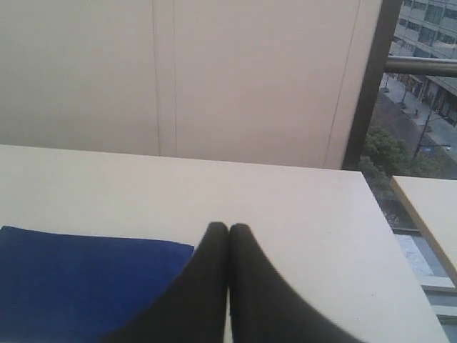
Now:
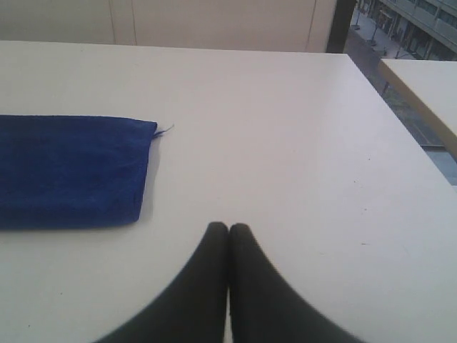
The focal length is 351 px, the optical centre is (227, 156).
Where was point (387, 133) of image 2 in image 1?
[390, 265]
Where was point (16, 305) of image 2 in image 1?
out of view
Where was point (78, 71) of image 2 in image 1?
[131, 185]
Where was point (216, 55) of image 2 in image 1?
[244, 168]
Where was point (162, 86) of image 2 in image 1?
[198, 203]
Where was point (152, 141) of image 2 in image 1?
hidden
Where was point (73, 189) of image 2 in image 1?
[128, 316]
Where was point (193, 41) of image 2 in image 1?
[226, 142]
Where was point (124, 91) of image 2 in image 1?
[167, 208]
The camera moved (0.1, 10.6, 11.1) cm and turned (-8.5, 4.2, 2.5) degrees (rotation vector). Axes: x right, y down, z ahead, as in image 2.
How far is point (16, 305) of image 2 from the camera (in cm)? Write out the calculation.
Same point in image 1: out of view, so can't triangulate
Depth by eye: about 26.4 cm
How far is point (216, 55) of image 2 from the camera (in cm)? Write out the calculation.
Same point in image 1: (244, 168)
Lens distortion: small
Corrected for the turn = (244, 168) rotated by (8.5, -4.2, -2.5) degrees = (218, 116)
Disparity in y = 116 - 55 = 61 px
Pixels from centre = 116 - 156 = -40 px
Depth = (focal length * move down - pixels from centre * move ahead) / disparity = (351 * 10.6 - (-40) * 11.1) / 61 = (3720.6 - (-444)) / 61 = 4164.6 / 61 = 68.3 cm
